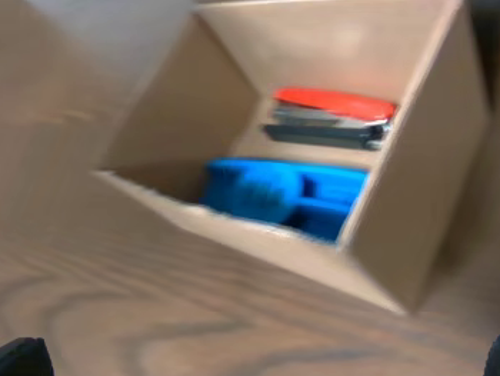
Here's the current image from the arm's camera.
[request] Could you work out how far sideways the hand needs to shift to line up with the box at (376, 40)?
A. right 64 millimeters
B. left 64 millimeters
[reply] A.
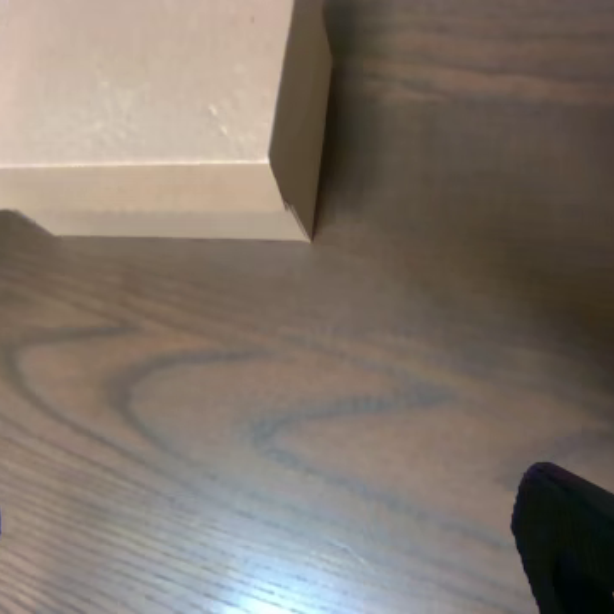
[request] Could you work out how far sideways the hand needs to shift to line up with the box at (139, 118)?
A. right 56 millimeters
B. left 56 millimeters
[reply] B.
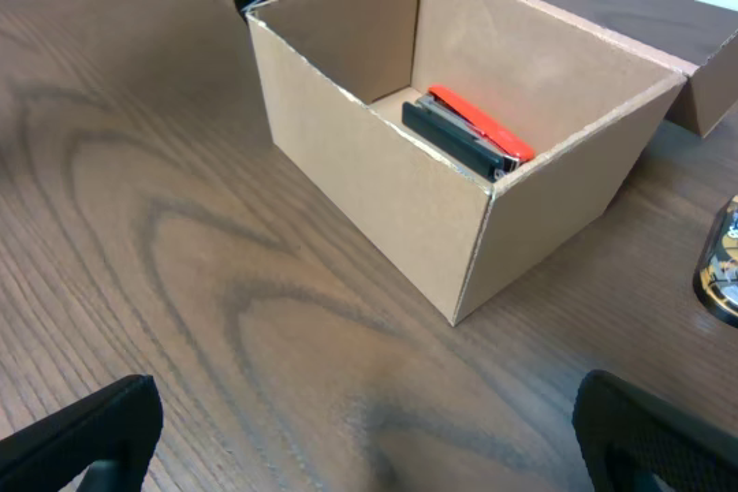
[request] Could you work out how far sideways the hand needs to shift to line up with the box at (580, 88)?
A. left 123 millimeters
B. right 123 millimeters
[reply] B.
